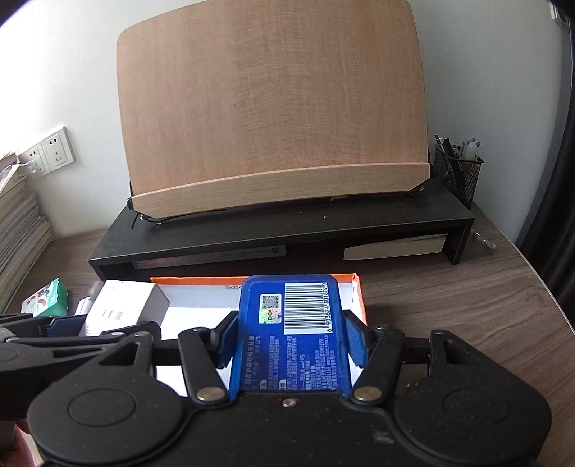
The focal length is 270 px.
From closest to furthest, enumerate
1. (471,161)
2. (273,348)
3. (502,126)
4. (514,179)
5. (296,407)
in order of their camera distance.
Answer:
(296,407) → (273,348) → (471,161) → (502,126) → (514,179)

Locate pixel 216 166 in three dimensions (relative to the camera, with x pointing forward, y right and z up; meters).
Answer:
(0.308, -0.085, 0.081)

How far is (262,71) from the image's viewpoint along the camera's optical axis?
0.269 meters

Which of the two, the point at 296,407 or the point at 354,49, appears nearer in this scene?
the point at 296,407

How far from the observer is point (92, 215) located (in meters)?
0.483

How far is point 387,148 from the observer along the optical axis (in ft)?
0.992

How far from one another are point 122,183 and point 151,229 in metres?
0.224

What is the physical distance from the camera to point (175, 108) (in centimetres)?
28.0

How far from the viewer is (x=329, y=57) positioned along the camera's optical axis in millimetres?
263

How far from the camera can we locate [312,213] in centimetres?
30.2

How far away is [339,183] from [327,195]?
0.020 meters

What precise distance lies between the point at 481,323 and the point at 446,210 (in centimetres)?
14.2

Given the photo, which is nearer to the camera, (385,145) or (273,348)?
(273,348)

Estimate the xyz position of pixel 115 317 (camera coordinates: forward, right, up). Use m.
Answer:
(0.153, -0.120, -0.057)

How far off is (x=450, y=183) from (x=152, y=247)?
479 millimetres

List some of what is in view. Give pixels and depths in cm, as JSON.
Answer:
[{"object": "wooden board", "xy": [274, 108], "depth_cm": 28.6}, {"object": "dark wood desk", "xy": [467, 298], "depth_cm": 26.6}, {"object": "black riser", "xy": [287, 229], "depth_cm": 28.2}]

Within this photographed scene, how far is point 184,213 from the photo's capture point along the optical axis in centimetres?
31.4

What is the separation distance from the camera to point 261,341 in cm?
11.4
